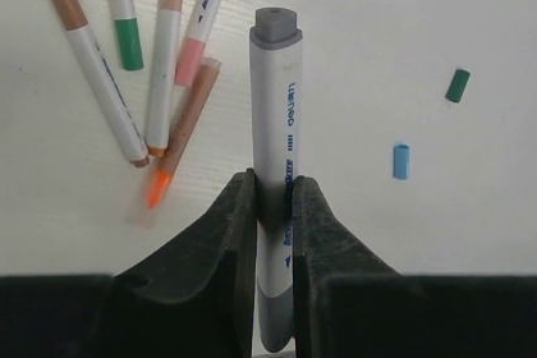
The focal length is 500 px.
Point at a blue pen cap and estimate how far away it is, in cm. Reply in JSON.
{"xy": [402, 150], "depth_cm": 44.5}
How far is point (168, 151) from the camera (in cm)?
32.4
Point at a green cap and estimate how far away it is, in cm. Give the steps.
Location: (127, 27)
Endpoints: (125, 19), (133, 69)
Size in pixels = √((133 − 125)² + (69 − 19)²) = 51 px
True size ≈ 2.9 cm
Depth = focal length × true size ÷ size in pixels = 500 × 2.9 ÷ 51 = 28.4 cm
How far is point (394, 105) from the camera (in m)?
0.43
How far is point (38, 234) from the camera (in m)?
0.29
